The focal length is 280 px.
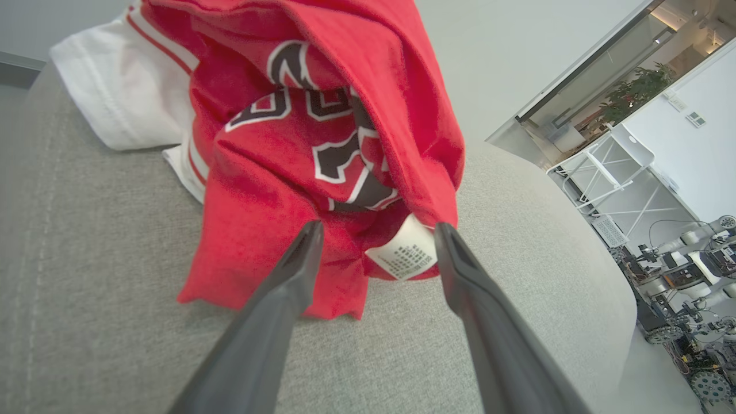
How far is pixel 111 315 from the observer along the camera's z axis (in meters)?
0.116

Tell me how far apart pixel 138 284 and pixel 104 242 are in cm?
3.0

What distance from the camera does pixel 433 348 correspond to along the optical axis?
0.556 ft

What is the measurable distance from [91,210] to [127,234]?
0.083 ft

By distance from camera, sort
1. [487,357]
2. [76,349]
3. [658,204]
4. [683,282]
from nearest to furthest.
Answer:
[487,357], [76,349], [683,282], [658,204]

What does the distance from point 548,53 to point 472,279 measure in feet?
3.378

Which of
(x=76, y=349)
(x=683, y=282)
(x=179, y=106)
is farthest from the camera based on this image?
(x=683, y=282)

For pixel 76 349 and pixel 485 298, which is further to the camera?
pixel 76 349

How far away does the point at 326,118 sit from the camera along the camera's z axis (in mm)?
126

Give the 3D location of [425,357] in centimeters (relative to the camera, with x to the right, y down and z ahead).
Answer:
(3.2, 7.5, 16.2)

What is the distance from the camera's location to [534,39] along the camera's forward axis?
29.59 inches

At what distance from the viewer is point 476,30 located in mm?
674

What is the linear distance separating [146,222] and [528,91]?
1.113 metres

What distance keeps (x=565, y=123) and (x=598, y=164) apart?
1582 mm

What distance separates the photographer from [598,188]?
8.500ft

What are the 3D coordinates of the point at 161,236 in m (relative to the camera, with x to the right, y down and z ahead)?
(-0.103, 0.005, 0.138)

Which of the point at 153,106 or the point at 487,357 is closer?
the point at 487,357

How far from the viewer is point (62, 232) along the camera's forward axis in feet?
0.422

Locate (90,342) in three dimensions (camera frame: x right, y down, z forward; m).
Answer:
(-0.115, 0.048, 0.110)

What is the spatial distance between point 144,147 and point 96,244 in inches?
2.43

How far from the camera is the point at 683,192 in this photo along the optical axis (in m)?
2.236

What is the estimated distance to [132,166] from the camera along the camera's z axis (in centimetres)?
15.3

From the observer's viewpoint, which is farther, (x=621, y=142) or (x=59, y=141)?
(x=621, y=142)
